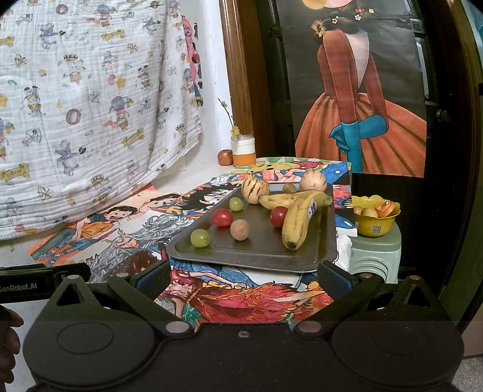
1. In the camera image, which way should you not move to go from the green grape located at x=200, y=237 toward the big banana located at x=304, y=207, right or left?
left
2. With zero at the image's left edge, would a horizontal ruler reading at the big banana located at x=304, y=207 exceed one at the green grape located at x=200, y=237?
yes
